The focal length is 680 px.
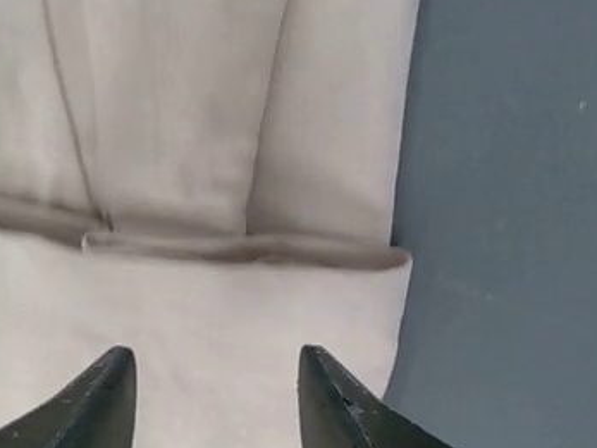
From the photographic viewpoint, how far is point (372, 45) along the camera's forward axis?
212 mm

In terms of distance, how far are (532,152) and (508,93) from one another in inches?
0.83

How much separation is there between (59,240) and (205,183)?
0.056 meters

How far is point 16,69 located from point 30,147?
25 millimetres

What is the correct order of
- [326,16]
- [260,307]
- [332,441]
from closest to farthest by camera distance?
[332,441] < [326,16] < [260,307]

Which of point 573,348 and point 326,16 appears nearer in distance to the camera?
point 326,16

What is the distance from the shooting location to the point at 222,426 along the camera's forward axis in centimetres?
24.8

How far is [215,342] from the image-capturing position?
0.243m

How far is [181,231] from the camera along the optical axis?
223 millimetres

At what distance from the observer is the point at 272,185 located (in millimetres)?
223

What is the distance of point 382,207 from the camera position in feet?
0.759

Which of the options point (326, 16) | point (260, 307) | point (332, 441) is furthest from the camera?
point (260, 307)

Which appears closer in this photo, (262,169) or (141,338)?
(262,169)

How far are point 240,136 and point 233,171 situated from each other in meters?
0.011

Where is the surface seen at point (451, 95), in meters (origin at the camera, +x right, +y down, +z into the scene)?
(0.049, -0.041, 0.228)

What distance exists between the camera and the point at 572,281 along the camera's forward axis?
24.3 cm

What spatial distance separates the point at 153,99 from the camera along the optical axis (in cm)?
20.9

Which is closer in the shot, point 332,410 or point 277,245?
point 332,410

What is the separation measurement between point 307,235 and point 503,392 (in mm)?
98

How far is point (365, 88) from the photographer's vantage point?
0.215m

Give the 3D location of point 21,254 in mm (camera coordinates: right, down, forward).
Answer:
(-98, 10, 230)

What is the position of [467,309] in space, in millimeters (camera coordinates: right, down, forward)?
(60, 31, 248)

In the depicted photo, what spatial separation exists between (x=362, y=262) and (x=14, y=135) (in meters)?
0.124
